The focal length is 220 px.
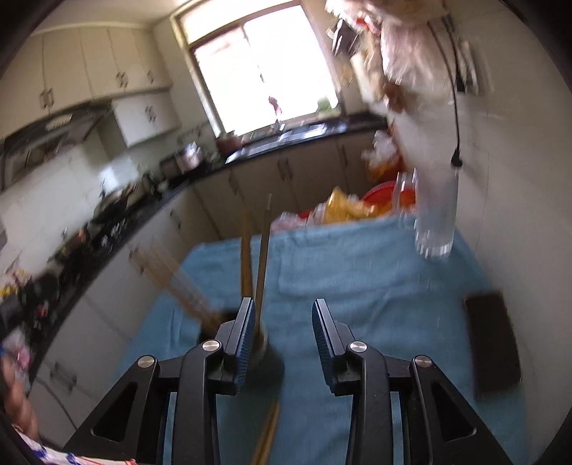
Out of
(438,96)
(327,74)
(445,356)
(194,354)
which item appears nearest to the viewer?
(194,354)

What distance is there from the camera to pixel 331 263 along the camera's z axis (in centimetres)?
41.1

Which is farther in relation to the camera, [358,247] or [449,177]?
[358,247]

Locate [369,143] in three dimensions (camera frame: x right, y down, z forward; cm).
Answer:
(52.7, -62.2, 114.4)

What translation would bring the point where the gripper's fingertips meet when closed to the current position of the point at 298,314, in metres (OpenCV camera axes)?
(0.025, 0.072, 0.212)

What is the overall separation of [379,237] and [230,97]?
1.965m

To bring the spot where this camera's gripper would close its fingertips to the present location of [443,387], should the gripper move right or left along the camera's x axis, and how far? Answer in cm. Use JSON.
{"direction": "right", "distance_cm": 5.5}

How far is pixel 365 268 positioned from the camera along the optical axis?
37.2cm

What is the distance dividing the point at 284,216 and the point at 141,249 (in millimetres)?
823

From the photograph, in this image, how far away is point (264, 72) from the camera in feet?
4.805

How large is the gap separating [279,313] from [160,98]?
216.8 cm

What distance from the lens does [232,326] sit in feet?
0.296

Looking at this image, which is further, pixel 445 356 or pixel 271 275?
pixel 271 275

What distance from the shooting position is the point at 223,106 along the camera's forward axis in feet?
5.626

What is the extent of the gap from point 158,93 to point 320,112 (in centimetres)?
150.4

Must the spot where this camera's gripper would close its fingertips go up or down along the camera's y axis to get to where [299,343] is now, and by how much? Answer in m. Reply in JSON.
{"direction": "down", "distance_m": 0.104}

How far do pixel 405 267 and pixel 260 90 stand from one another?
1930 millimetres

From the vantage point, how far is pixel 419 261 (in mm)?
337

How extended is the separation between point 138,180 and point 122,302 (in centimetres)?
122.7

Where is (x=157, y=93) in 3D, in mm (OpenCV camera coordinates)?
(-1147, -1413, 1411)

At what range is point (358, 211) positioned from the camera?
786mm

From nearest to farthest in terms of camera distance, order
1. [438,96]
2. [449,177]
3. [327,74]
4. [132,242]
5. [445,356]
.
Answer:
[445,356]
[449,177]
[438,96]
[132,242]
[327,74]

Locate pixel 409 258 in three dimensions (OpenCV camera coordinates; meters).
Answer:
(0.231, 0.020, 0.352)

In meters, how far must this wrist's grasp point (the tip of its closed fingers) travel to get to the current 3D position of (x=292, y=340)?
0.203

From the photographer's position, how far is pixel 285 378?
25.8 cm

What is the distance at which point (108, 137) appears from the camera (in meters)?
1.141

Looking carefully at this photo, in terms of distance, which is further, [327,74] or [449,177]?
[327,74]
